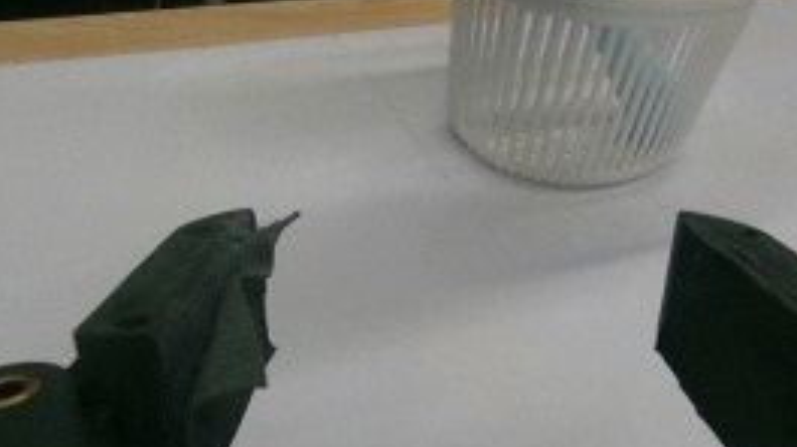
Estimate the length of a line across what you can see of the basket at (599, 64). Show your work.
True size ~ 12.2 cm
Edges: (451, 61), (726, 61)
Apparent size = 726 - 451 = 275 px
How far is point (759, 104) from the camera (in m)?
0.40
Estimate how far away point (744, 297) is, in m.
0.09
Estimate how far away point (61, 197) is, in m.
0.27
